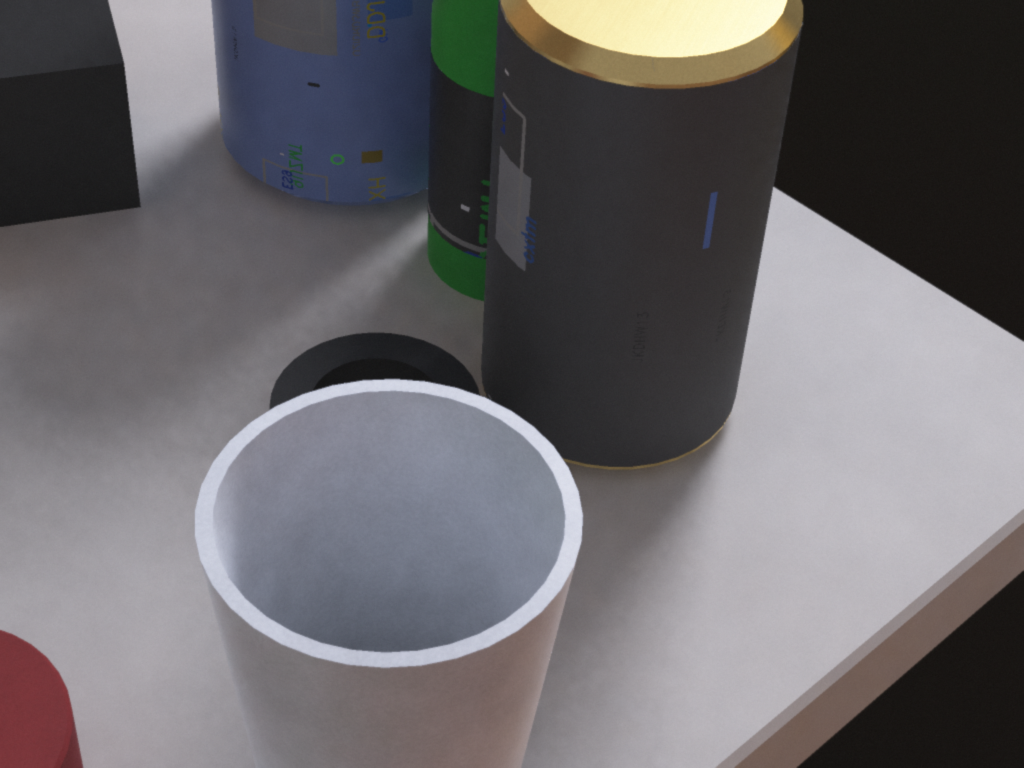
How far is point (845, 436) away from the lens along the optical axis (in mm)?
481

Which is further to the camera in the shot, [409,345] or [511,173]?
[409,345]

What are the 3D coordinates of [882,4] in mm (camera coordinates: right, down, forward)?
(166, -170, 843)

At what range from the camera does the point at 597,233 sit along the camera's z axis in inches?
16.29

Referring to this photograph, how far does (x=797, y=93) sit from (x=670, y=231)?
1.699 feet

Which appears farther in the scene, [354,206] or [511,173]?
[354,206]

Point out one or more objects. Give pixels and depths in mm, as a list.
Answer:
- can [630,215]: 409 mm

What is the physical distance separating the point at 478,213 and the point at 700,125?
0.362 ft

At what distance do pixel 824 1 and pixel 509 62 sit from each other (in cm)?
49.7

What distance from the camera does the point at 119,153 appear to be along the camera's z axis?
20.50 inches

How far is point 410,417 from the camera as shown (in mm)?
350

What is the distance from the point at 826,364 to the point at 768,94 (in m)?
0.119

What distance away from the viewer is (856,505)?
46.4 cm

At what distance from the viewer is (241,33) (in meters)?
0.506

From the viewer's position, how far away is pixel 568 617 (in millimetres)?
434

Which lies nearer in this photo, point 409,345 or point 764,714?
point 764,714

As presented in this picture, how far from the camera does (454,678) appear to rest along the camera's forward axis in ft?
1.007

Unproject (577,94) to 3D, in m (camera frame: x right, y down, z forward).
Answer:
(0.014, -0.060, 0.392)
